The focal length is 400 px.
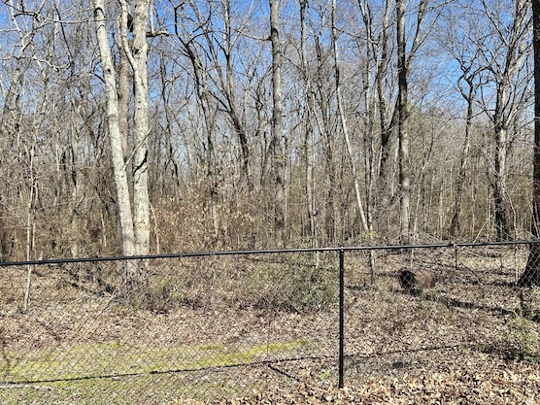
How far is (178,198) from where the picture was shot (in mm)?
9793

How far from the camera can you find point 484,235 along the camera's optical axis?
39.6 ft

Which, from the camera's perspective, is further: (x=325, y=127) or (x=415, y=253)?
(x=325, y=127)

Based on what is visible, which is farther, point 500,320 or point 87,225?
point 87,225

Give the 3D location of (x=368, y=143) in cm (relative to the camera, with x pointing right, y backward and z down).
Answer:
(265, -1069, -159)

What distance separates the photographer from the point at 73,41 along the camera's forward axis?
611 inches

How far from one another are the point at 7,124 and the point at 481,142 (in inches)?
651

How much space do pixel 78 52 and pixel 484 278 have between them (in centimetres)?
1535

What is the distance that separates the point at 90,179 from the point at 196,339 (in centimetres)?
791

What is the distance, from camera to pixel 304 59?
40.8ft

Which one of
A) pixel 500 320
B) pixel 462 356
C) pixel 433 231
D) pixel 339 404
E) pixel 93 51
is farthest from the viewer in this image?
pixel 433 231

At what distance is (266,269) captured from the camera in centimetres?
721

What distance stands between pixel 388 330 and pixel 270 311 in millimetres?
1924

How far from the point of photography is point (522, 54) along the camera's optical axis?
13.3 metres

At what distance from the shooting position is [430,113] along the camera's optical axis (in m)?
19.0

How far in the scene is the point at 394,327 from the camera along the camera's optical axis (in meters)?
5.60

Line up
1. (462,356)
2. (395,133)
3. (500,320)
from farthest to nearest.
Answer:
(395,133) > (500,320) > (462,356)

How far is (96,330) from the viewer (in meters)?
6.13

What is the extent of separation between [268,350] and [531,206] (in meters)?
5.25

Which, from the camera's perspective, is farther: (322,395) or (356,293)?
(356,293)

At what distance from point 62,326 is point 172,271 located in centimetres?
189

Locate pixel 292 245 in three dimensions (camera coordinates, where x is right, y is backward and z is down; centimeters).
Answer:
(58, -1016, 108)

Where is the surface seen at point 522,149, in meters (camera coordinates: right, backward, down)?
(7.93, -12.37, -1.68)
